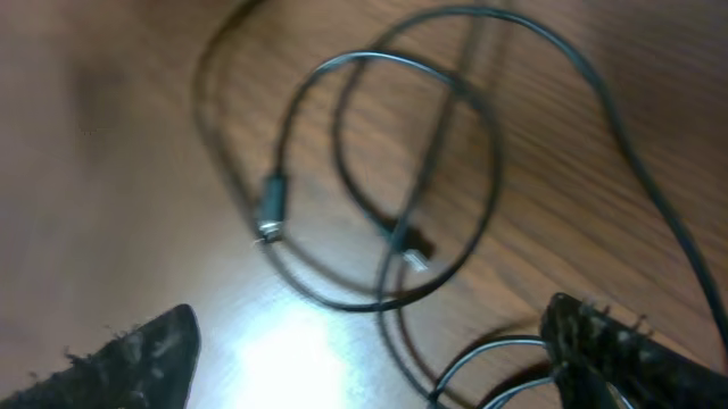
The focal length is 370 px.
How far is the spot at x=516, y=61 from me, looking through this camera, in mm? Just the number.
203
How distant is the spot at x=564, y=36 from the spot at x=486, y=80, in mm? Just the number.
47
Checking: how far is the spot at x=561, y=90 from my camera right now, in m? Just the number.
0.199
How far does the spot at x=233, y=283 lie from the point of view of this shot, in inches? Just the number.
9.0
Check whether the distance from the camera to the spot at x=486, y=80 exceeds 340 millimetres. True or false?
false
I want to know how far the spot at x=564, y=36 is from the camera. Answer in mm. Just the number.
200
